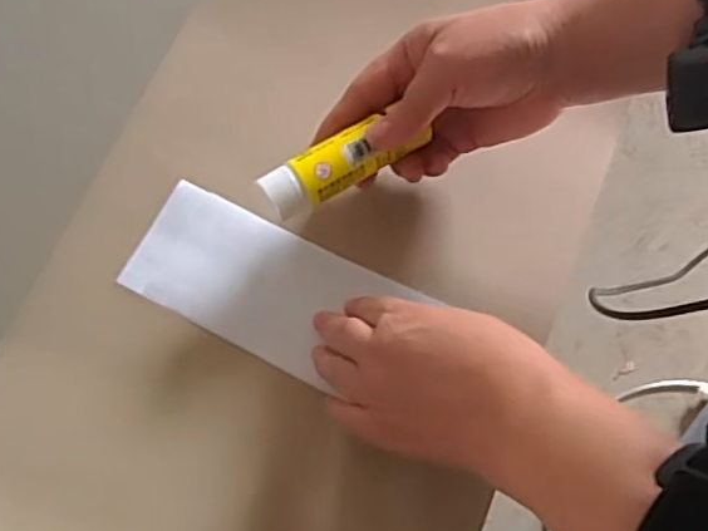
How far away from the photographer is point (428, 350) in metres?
0.35

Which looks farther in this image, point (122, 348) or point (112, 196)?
point (112, 196)

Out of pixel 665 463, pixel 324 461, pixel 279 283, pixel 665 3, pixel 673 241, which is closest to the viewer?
pixel 665 463

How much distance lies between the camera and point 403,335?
357mm

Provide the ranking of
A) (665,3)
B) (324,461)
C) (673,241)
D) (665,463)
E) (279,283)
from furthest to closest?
(673,241) → (279,283) → (324,461) → (665,3) → (665,463)

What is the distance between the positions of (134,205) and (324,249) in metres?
0.12

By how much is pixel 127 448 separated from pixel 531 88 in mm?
296

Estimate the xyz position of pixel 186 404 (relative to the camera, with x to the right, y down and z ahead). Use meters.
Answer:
(-0.097, 0.081, 0.432)

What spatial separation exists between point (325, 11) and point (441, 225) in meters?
0.17

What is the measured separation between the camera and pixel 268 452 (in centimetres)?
42.0

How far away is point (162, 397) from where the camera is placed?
1.420 feet

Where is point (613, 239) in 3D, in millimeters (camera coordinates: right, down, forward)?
(333, -32, 991)

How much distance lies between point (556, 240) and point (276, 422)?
212 mm

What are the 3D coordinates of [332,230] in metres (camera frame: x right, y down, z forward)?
(-0.014, -0.021, 0.481)

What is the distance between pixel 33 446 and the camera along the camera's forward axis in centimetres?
41.0

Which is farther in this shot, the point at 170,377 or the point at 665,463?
the point at 170,377

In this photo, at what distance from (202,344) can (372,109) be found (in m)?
0.17

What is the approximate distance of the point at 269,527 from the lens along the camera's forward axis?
401 mm

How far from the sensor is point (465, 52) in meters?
0.40

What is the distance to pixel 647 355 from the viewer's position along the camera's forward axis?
0.93 m

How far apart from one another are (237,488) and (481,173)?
0.25 metres

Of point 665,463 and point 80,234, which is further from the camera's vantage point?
point 80,234

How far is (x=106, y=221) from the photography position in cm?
48.1
